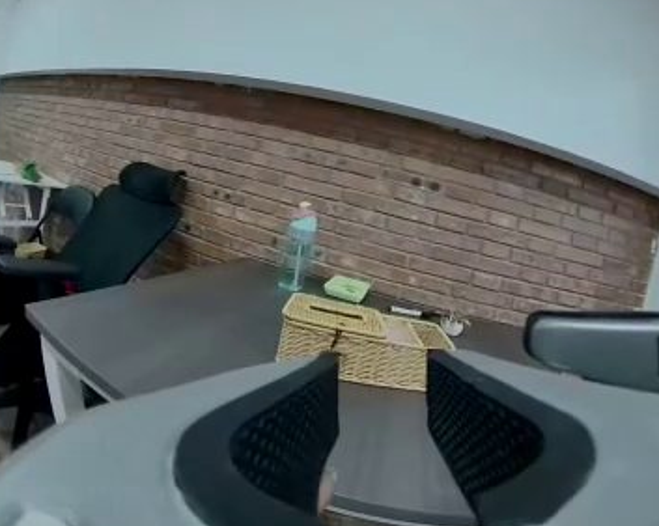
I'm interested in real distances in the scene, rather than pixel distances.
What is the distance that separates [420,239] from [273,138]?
2.362 ft

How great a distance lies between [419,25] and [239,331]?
111.2 cm

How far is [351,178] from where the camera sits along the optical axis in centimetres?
103.3

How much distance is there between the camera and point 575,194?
2.674 feet

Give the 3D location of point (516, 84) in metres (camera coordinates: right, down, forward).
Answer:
(0.626, -0.607, 0.702)

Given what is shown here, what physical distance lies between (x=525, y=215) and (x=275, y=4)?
1.332 m

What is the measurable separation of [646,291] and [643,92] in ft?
2.898

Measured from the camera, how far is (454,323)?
773 mm

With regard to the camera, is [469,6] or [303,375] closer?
[303,375]

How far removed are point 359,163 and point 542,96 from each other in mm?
728

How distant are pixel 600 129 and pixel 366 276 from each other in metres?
1.055

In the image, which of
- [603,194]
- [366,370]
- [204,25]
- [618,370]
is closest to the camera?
[618,370]

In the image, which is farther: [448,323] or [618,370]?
[448,323]

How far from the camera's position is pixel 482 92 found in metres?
0.740

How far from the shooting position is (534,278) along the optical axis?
90.8cm

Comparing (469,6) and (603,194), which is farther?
(603,194)

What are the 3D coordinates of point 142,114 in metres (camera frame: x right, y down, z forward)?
(-1.011, -0.720, 1.263)

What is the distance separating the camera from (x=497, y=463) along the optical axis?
0.069m

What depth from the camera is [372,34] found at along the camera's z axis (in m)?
0.802

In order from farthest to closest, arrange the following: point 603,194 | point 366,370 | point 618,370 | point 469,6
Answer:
point 603,194 > point 469,6 > point 366,370 > point 618,370

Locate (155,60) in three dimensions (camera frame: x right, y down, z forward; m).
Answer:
(-0.867, -0.892, 1.054)

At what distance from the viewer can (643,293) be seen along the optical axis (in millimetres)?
783

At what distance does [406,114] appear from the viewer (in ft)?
2.893
